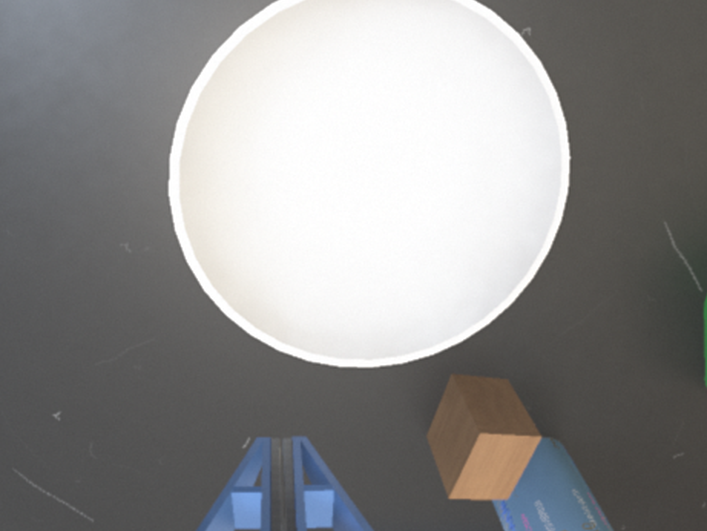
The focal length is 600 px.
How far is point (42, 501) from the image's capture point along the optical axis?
0.308 metres

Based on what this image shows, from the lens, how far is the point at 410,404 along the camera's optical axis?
0.310 meters

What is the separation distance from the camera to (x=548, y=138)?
0.214 meters

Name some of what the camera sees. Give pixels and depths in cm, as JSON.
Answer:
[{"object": "bowl", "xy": [368, 171], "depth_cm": 25.0}, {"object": "block", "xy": [480, 438], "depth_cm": 26.4}]

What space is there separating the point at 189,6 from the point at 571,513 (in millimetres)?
294

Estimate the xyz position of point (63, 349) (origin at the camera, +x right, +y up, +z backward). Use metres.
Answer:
(-0.141, -0.042, -0.268)

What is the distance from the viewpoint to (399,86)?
236mm

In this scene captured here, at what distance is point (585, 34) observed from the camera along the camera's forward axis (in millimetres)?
242

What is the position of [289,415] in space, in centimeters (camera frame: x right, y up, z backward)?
(-3.3, -7.7, -30.2)

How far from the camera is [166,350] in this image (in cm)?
27.6

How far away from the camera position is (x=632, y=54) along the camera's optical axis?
249 mm

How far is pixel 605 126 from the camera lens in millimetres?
262
